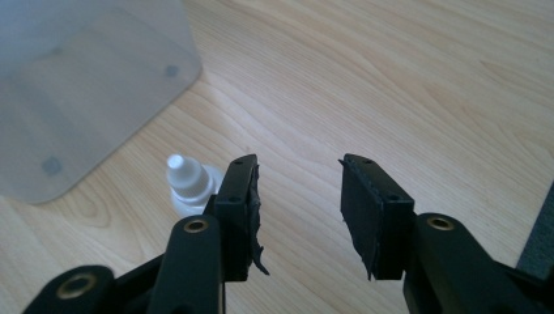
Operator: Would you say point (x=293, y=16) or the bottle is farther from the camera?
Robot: Point (x=293, y=16) is further away.
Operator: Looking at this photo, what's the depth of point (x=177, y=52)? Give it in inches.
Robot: 8.3 in from the camera.
